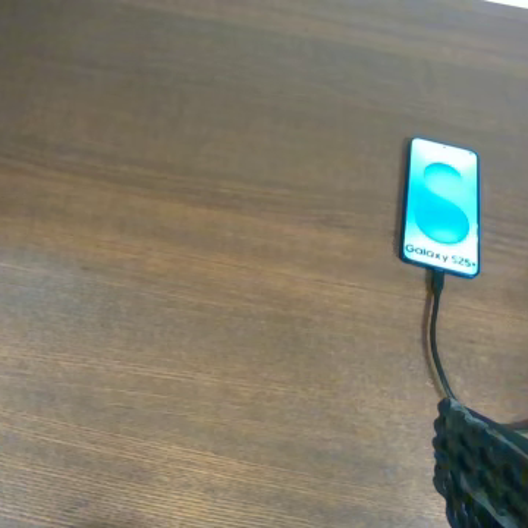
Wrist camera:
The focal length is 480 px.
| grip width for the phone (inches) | 3 |
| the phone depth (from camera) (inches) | 18 |
